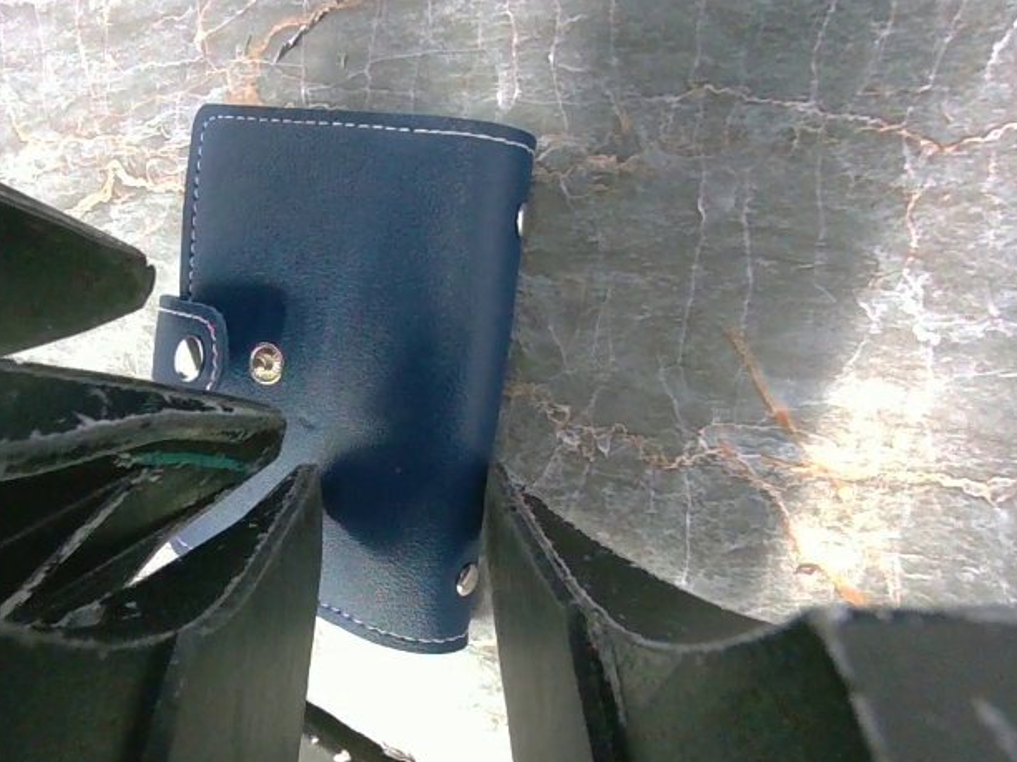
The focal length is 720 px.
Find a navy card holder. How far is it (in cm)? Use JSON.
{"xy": [339, 316], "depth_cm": 14.4}
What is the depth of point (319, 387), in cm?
14.8
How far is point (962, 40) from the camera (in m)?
0.113
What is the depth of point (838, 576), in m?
0.128
